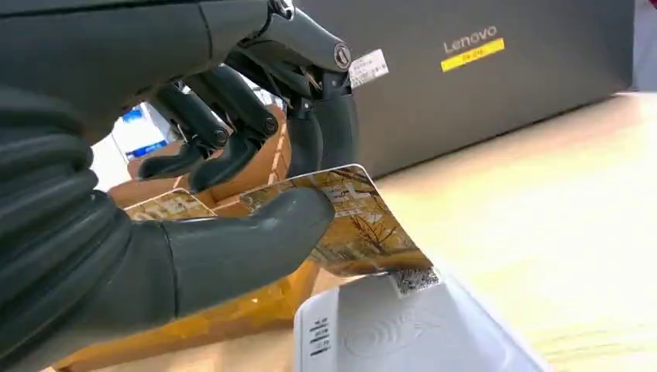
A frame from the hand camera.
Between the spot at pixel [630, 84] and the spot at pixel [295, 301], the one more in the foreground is the spot at pixel [295, 301].
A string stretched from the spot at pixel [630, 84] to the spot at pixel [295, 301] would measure 465 mm.
